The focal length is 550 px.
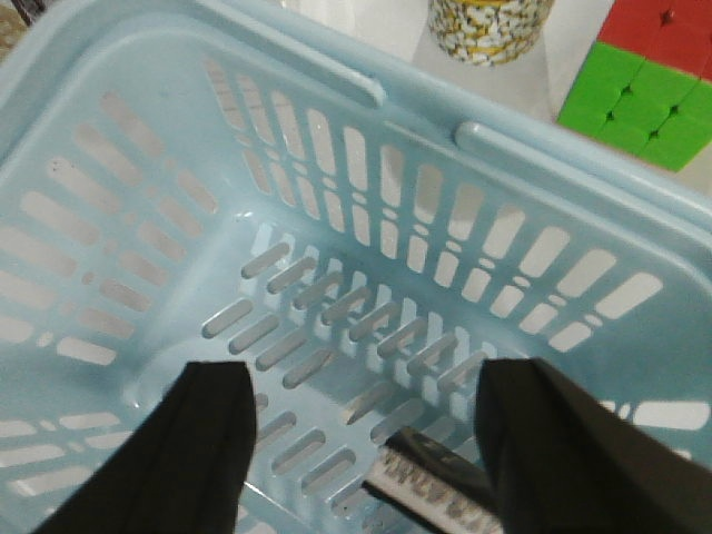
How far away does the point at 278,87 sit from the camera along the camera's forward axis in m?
0.24

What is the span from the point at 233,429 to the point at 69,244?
0.715 ft

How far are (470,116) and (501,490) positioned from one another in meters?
0.14

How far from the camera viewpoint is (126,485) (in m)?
0.08

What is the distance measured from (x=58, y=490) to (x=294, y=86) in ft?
0.65

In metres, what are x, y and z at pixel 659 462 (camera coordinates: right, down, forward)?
(0.041, 0.028, 0.074)

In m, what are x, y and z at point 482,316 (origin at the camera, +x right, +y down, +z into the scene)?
(0.082, 0.039, 0.346)

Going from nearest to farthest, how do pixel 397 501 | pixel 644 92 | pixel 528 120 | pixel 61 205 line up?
pixel 528 120, pixel 61 205, pixel 397 501, pixel 644 92

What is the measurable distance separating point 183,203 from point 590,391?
0.852 ft

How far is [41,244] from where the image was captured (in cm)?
25.7

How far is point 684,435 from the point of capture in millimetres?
202

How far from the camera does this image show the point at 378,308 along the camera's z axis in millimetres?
366

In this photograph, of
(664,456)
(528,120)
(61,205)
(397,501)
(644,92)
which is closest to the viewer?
(664,456)

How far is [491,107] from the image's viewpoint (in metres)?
0.20

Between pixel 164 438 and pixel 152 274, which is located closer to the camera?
pixel 164 438

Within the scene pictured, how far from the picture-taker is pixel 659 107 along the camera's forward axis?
13.04 inches

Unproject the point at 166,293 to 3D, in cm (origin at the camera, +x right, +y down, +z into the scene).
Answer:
(-12.3, 2.6, 36.5)

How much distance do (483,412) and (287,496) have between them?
263 mm

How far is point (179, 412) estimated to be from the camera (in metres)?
0.09

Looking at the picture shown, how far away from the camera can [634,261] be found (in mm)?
207

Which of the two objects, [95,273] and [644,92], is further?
[644,92]

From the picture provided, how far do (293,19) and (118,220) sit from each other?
5.86 inches

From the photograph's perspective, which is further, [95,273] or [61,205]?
[95,273]
